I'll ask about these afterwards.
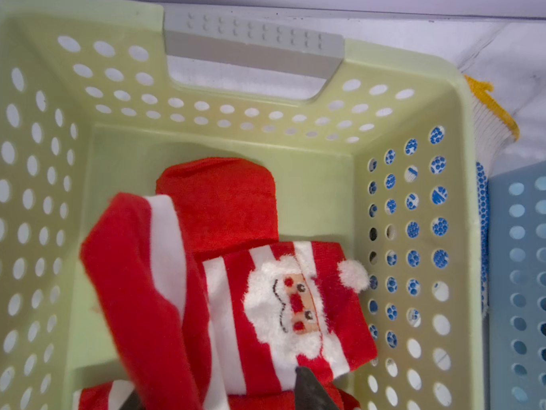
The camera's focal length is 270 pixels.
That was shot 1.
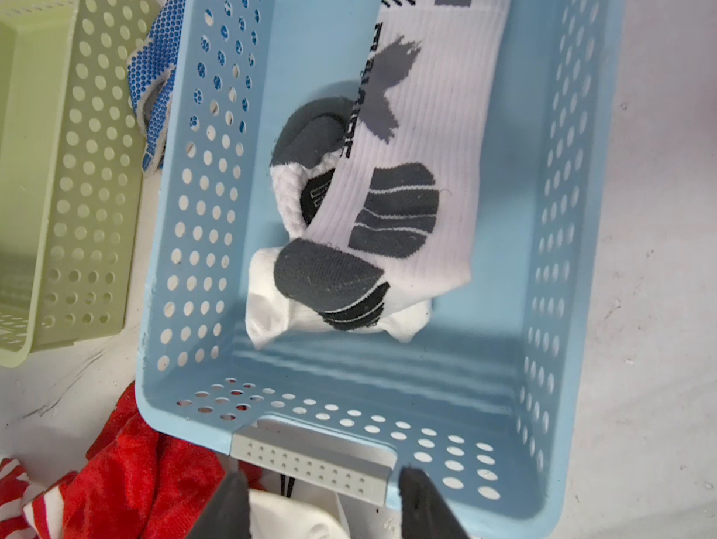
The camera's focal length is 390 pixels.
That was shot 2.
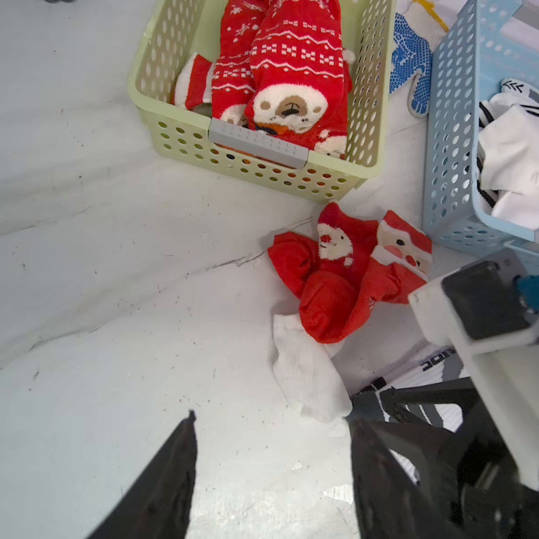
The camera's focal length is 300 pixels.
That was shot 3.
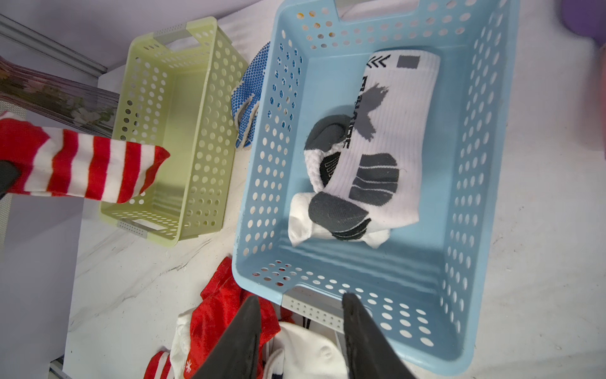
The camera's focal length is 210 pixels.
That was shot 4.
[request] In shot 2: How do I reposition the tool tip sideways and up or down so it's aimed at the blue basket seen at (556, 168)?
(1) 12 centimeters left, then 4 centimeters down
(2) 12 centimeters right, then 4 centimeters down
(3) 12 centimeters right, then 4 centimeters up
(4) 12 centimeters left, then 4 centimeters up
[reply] (3) 12 centimeters right, then 4 centimeters up
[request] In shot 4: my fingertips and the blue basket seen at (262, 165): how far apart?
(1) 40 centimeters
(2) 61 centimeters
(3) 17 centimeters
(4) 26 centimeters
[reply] (3) 17 centimeters
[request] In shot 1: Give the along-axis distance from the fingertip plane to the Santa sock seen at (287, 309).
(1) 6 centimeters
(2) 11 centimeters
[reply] (1) 6 centimeters
